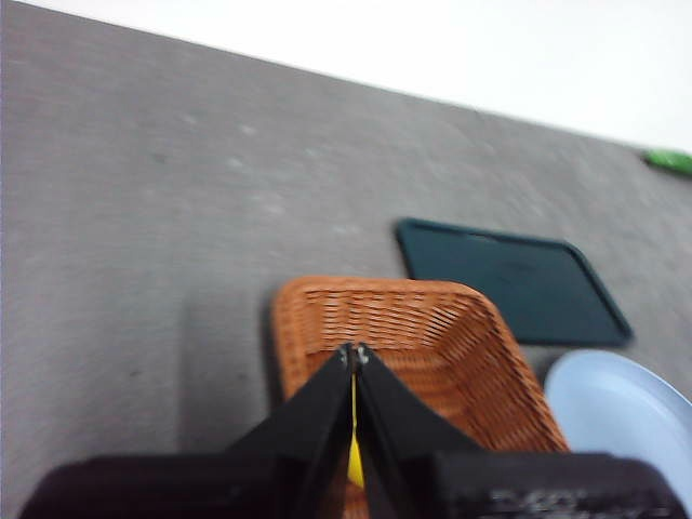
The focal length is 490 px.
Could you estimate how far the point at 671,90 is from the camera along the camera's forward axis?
890 millimetres

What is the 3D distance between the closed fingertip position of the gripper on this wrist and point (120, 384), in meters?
0.26

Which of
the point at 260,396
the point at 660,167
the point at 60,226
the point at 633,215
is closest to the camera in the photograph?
the point at 260,396

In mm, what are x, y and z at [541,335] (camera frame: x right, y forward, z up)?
(192, 507, -78)

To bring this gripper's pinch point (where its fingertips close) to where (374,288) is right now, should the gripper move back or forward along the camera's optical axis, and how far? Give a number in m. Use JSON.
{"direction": "forward", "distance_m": 0.254}

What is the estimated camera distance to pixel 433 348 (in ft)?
1.43

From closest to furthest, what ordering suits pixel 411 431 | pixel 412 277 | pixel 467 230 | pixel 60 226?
pixel 411 431 < pixel 60 226 < pixel 412 277 < pixel 467 230

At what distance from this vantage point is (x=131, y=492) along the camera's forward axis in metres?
0.05

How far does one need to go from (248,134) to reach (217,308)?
260 millimetres

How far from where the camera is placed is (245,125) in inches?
23.22

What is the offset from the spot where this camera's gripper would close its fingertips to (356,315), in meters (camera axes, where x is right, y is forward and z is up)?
(0.002, 0.261, -0.017)

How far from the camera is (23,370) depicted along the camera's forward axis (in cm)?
31.6

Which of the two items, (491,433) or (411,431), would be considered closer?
(411,431)

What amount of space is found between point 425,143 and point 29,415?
22.68 inches

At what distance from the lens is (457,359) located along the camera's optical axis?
1.385ft

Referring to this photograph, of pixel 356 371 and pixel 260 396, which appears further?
pixel 260 396

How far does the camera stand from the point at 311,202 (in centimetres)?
53.3

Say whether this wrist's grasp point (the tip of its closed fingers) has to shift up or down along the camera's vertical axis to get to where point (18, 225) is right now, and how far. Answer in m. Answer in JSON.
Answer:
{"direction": "up", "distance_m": 0.054}

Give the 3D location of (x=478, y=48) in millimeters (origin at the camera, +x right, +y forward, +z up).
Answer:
(193, 769, 331)

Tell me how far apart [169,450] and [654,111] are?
995 mm

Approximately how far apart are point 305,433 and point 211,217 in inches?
16.08

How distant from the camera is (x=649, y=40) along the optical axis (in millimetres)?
804

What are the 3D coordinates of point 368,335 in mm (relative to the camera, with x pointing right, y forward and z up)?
(12, 408, -63)

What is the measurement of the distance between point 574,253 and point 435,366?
0.31 m

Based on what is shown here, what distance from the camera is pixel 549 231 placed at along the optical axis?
25.98 inches

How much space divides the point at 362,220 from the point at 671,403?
0.36 m
